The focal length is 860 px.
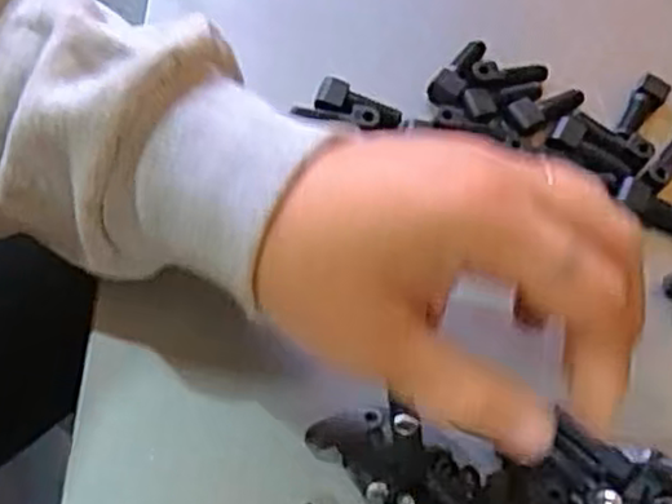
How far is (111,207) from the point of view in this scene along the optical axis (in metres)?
0.255

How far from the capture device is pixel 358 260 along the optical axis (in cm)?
23.5

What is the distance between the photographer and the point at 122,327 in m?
0.312

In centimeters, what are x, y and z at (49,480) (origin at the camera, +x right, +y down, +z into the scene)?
(-20.6, 16.3, 60.2)

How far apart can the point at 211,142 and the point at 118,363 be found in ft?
0.336

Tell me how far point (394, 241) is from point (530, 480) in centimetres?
11.8

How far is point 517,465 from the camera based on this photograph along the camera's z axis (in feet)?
0.993

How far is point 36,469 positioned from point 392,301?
0.454m

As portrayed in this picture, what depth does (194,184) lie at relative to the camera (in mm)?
245

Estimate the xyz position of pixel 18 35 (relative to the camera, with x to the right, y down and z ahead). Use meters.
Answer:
(-0.103, -0.070, 0.271)

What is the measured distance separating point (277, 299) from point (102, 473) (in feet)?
0.337

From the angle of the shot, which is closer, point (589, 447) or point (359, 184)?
point (359, 184)

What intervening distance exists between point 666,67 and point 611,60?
0.077 feet

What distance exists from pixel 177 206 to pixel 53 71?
2.28 inches

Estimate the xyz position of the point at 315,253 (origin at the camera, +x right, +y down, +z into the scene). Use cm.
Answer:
(-0.6, 0.1, 23.6)

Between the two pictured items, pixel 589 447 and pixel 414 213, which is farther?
pixel 589 447

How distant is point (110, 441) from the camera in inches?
11.75

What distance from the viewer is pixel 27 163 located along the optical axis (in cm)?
26.3

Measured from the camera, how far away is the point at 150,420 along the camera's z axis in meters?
0.303

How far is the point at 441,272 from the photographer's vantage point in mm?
233
